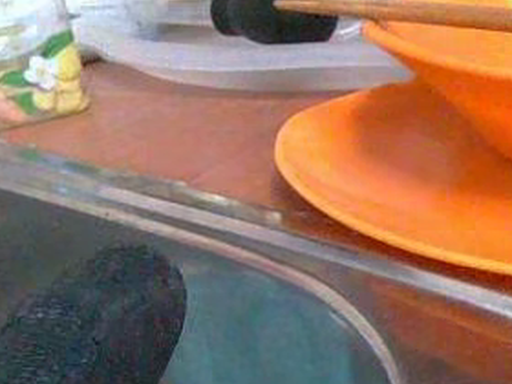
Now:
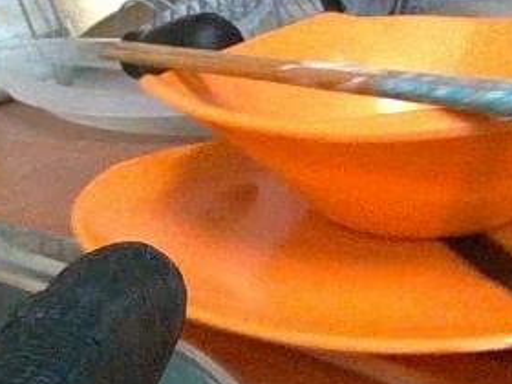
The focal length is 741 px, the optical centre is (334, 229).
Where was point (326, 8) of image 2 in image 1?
out of view
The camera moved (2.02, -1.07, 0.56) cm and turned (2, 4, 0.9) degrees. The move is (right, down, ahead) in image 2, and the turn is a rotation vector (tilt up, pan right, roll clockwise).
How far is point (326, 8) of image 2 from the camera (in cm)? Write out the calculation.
Match in image 1: out of view, so can't triangulate
Depth by eye ≈ 51.9 cm
